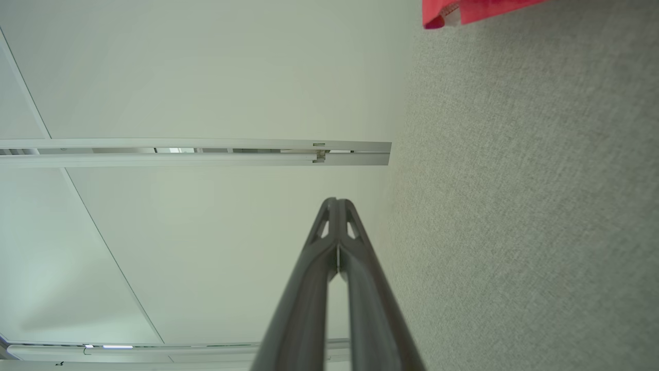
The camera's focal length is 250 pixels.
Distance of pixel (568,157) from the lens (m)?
0.121 metres

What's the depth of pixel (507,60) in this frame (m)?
0.159 metres

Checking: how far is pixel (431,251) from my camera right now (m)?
0.261 metres

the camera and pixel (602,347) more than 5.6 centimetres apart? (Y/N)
Y

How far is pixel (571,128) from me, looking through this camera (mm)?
119 millimetres

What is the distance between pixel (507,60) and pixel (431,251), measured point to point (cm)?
18.1 centimetres

